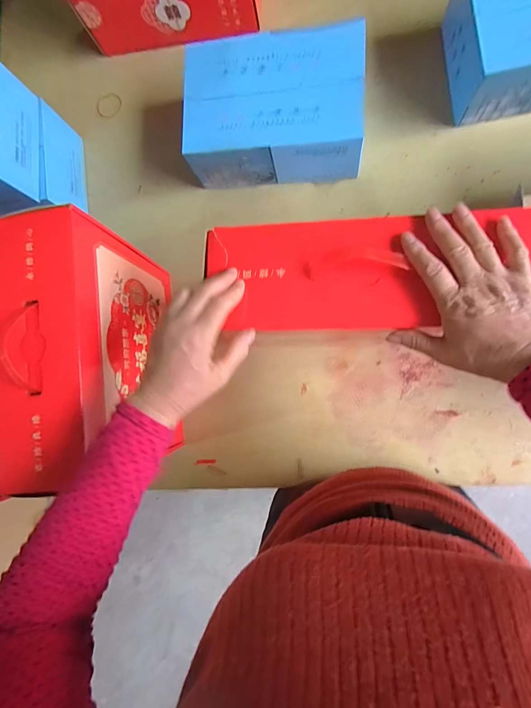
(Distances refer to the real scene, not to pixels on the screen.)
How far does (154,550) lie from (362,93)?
4.973ft

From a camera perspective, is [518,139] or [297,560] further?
[518,139]

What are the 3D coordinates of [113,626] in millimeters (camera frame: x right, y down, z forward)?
(-545, 975, 1247)

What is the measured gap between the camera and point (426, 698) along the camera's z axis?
169 millimetres

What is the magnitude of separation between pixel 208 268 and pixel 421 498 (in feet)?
1.089

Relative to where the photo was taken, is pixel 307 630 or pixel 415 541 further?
pixel 415 541

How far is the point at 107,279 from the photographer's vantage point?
1.531ft

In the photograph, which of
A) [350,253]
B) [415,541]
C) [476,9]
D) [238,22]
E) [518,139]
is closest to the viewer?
[415,541]

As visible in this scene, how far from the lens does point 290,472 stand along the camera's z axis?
62.0 cm

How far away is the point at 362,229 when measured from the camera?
14.22 inches

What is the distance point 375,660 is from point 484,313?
0.269 m

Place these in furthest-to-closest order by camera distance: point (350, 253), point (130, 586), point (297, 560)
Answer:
point (130, 586)
point (350, 253)
point (297, 560)

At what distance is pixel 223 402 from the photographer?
25.28 inches

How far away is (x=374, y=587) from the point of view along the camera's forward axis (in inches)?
9.01

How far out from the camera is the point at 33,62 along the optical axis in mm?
734

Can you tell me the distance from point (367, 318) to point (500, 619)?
25.2 cm

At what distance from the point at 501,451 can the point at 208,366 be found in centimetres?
51.9

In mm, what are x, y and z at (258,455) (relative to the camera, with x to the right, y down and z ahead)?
(-13, 184, 634)

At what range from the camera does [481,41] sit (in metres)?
0.509

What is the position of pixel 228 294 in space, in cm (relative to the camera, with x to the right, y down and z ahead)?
(-3.8, -6.1, 35.3)

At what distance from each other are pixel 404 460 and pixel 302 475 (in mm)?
174

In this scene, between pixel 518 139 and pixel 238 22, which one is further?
pixel 238 22

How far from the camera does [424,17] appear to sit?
23.61 inches
